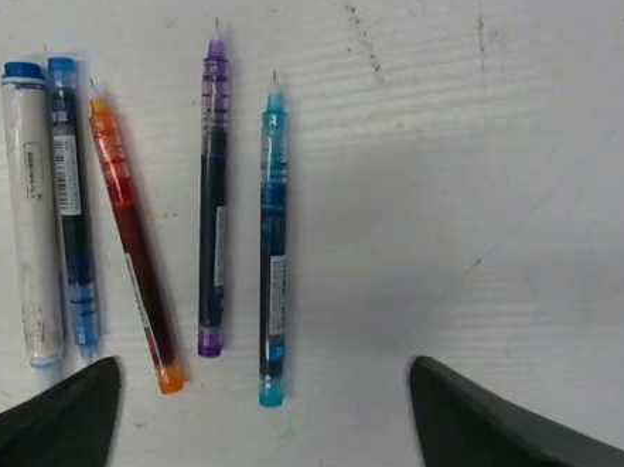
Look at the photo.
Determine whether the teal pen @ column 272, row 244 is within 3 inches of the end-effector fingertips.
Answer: yes
